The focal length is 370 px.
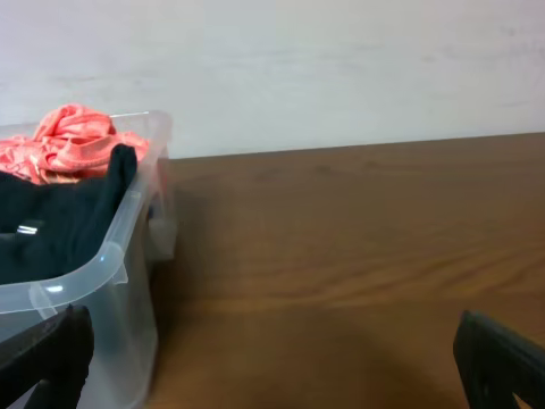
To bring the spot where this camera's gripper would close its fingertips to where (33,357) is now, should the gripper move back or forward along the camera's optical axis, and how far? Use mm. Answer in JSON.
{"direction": "back", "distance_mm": 21}

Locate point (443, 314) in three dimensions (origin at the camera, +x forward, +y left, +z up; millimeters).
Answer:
(308, -144, -92)

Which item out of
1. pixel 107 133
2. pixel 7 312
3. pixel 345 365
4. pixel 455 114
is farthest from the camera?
pixel 455 114

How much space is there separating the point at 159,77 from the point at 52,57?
15.5 cm

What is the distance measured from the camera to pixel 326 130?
61.5cm

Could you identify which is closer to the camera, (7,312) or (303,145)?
(7,312)

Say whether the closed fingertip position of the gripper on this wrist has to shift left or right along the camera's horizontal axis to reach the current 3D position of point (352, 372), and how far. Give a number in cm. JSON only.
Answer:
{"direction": "right", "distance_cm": 5.9}

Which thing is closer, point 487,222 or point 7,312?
point 7,312

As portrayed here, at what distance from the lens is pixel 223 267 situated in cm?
38.0

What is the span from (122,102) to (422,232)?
477 mm

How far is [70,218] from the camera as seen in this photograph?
0.820ft

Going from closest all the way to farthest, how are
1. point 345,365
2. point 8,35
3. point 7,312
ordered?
point 7,312 → point 345,365 → point 8,35

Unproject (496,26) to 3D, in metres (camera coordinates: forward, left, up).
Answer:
(0.548, -0.338, 0.268)

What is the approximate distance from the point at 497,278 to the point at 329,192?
0.726 ft

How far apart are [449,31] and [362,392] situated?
0.529 metres

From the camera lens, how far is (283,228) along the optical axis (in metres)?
0.431

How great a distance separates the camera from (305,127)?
612mm

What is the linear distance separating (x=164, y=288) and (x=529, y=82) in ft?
2.088

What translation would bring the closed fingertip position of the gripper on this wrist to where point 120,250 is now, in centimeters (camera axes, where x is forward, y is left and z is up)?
(9.1, 7.7, 1.1)

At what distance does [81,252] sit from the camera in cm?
21.0

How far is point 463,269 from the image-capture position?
35.3cm

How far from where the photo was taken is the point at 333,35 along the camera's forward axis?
21.40 inches

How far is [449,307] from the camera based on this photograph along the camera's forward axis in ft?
1.030

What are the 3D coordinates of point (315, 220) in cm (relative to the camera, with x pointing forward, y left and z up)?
(44.0, -5.1, -2.0)

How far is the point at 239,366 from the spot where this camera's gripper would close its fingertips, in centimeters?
20.6

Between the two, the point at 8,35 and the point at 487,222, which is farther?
the point at 8,35

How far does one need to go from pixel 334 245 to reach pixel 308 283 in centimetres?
6.4
